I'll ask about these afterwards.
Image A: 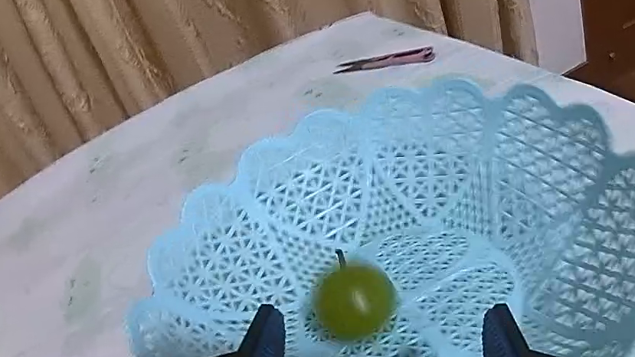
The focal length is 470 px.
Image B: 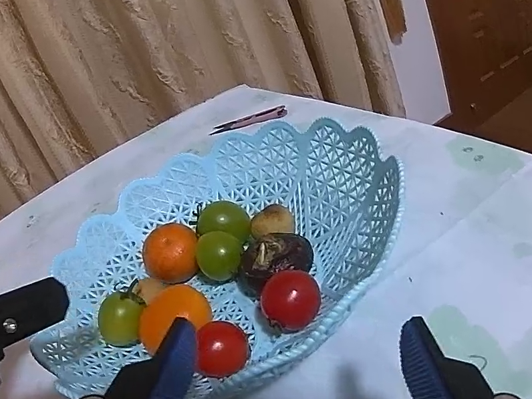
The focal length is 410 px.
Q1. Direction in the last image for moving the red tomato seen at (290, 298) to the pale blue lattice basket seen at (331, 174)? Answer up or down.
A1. up

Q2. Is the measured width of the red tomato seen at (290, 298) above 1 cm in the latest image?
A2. yes

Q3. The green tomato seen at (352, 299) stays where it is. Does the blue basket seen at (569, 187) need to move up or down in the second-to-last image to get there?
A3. down

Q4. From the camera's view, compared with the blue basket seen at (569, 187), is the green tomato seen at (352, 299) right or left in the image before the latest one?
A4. left

